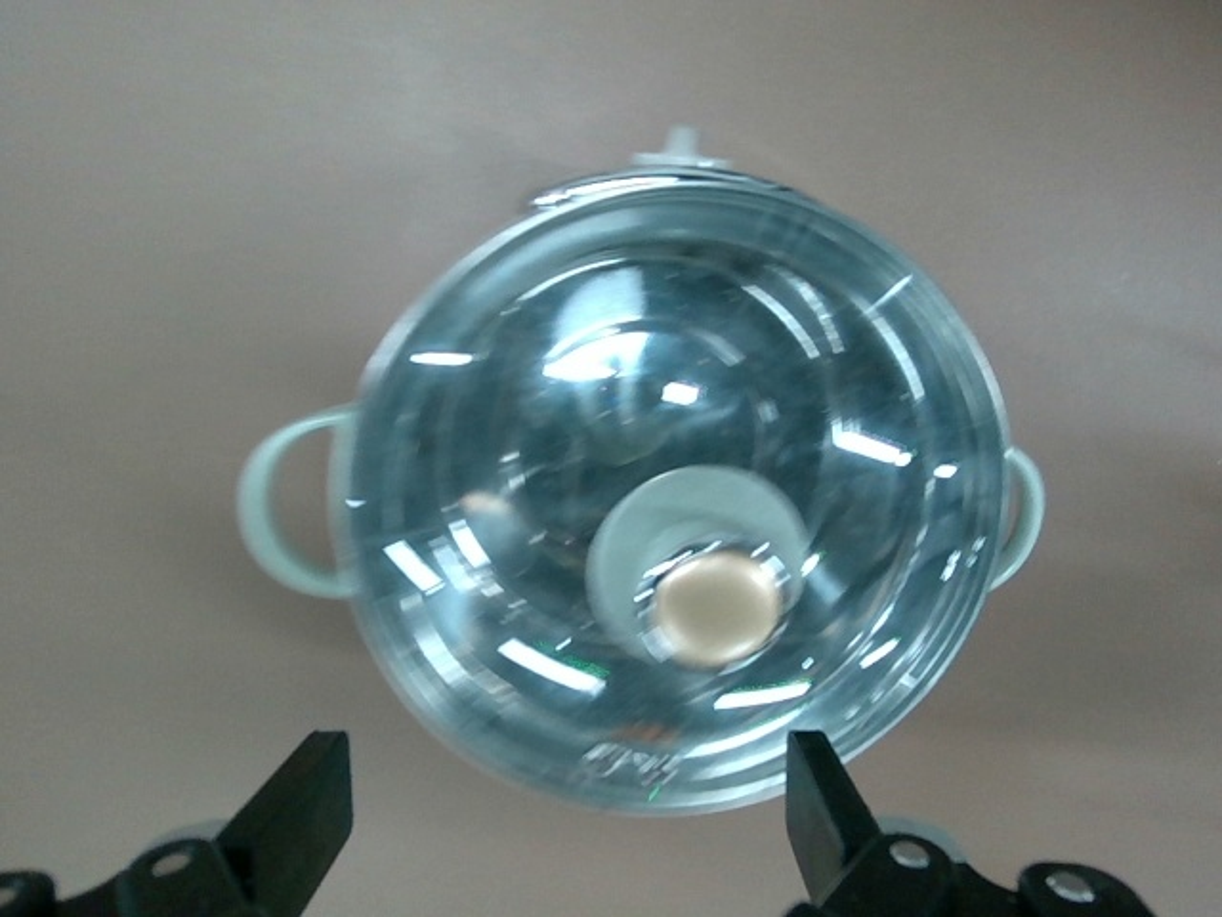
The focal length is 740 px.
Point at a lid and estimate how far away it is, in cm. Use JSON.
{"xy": [676, 482], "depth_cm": 23.2}
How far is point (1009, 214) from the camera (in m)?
0.388
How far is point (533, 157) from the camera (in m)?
0.356
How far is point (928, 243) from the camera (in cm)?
38.7
